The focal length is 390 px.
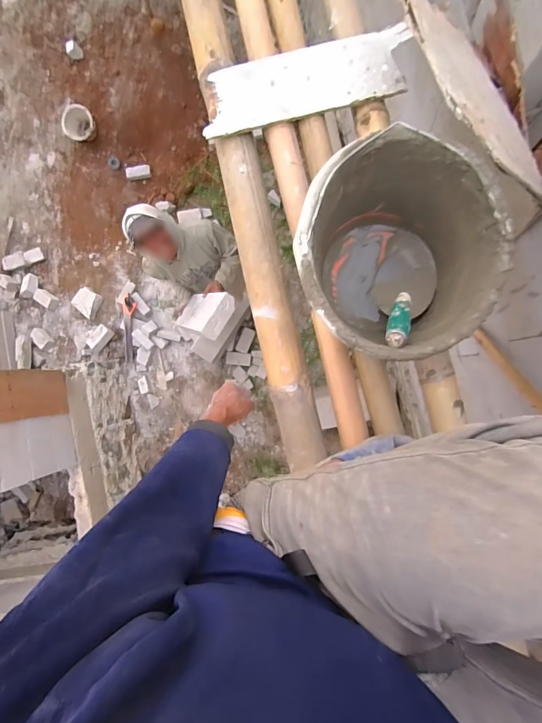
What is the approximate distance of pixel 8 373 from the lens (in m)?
2.316

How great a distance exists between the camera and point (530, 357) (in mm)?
845

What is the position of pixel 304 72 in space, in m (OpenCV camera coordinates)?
(0.060, -0.518, 0.690)

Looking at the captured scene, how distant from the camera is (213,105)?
0.704m

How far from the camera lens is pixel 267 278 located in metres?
0.685

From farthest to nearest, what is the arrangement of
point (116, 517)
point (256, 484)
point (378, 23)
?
1. point (378, 23)
2. point (256, 484)
3. point (116, 517)

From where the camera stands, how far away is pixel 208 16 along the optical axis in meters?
0.715

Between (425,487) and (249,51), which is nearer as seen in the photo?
(425,487)

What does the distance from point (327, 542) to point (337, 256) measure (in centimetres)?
47.1

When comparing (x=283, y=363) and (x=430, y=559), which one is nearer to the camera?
(x=430, y=559)

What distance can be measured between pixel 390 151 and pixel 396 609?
529mm

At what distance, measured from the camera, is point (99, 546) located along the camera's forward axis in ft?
0.940

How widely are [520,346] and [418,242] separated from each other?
41.6cm

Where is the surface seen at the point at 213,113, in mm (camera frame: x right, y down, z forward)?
(-105, -454, 707)

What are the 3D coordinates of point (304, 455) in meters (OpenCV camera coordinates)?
(0.058, 0.161, 0.664)

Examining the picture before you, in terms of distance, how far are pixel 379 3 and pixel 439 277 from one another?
605 millimetres

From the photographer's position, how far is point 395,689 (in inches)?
9.75

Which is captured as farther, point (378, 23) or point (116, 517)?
point (378, 23)

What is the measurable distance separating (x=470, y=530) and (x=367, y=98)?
72.9 cm

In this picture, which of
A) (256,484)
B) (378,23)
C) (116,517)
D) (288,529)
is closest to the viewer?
(116,517)

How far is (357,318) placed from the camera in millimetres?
664

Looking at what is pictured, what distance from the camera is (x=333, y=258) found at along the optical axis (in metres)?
0.667

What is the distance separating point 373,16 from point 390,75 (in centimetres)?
21.0
